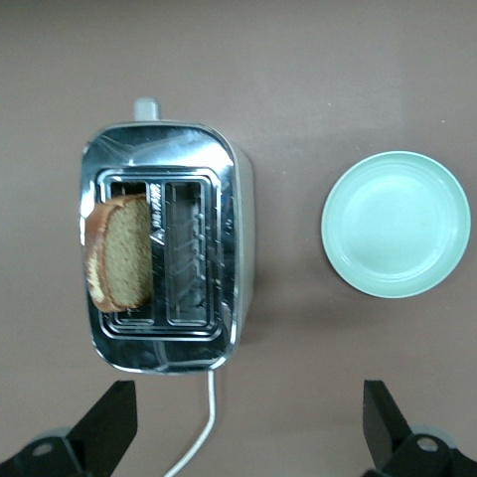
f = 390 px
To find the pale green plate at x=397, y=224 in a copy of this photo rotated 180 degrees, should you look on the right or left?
left
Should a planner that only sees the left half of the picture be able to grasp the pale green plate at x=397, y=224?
no
